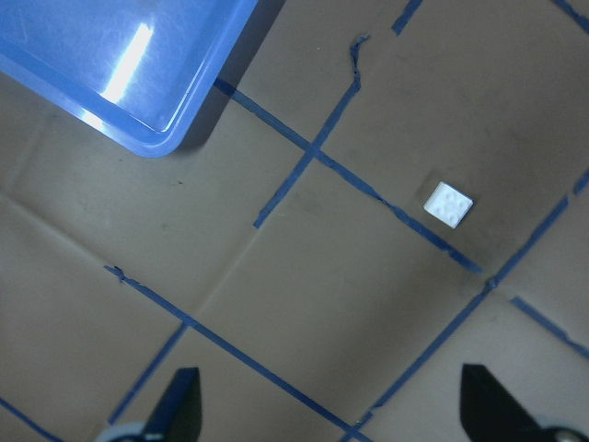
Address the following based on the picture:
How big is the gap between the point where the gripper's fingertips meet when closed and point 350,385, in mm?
365

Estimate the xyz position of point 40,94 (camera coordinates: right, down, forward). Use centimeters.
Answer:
(-25.2, -12.0, 41.3)

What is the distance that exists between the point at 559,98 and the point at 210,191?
0.359 meters

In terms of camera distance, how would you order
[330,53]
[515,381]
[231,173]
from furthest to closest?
[515,381] > [231,173] > [330,53]

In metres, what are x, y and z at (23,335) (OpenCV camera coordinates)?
(-0.334, 0.142, 0.511)

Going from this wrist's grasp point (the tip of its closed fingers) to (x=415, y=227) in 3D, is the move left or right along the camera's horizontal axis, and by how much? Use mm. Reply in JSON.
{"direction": "right", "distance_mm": 111}

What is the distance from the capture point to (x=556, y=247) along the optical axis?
442mm

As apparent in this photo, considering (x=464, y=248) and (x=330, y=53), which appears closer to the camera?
(x=330, y=53)

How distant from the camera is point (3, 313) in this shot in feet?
1.661

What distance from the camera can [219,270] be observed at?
18.65 inches

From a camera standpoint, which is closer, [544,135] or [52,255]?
[544,135]

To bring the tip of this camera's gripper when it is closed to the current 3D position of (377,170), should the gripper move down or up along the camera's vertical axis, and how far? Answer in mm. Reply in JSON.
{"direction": "up", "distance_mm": 108}

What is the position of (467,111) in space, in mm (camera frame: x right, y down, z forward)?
(165, -104, 417)

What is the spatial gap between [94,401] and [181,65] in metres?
0.415

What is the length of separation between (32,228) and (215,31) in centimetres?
30.0

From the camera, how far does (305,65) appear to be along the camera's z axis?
1.370ft

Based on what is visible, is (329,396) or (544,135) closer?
(544,135)

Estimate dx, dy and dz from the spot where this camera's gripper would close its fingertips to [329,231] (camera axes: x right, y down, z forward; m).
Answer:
(0.021, -0.046, 0.295)

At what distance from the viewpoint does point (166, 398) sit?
12.3 cm

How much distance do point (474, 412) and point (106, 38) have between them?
0.452 meters

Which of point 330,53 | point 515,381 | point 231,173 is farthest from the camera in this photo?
point 515,381

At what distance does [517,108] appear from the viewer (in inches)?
16.27

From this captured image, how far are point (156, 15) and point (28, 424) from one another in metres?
0.522

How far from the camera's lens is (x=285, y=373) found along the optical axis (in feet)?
1.634

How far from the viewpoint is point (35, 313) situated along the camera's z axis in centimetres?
50.3

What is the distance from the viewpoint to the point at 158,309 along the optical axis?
0.490 m

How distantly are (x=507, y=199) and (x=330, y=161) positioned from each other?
0.605 ft
